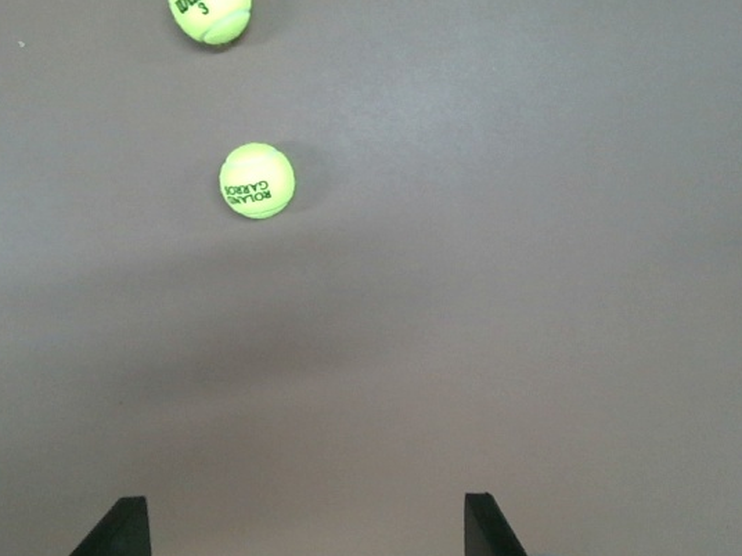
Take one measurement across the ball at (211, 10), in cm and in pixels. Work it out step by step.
True span ≈ 6.5 cm
Opposite edges: (170, 10), (249, 10)
Span in the image = 249 − 170 = 79 px
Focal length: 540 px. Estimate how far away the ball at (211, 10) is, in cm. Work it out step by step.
Distance from the camera = focal length × true span / span in the image = 540 × 6.5 / 79 = 44.4 cm
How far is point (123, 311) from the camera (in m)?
0.558
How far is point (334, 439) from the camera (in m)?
0.597
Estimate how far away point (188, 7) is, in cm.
43.7
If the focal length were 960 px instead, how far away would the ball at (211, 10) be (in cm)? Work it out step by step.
Distance from the camera = focal length × true span / span in the image = 960 × 6.5 / 79 = 79.0 cm
